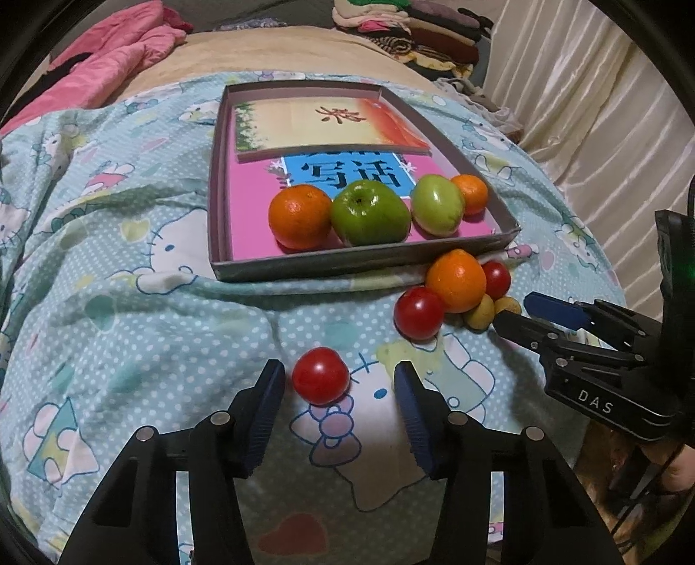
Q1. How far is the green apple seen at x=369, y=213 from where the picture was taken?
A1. 132 mm

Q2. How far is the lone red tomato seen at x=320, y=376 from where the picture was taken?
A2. 125 mm

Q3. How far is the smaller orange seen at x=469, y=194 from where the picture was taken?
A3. 194 mm

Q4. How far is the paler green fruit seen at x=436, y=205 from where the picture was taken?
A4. 169 mm

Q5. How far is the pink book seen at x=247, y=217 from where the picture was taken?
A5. 173 mm

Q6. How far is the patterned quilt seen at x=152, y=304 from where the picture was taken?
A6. 121 mm

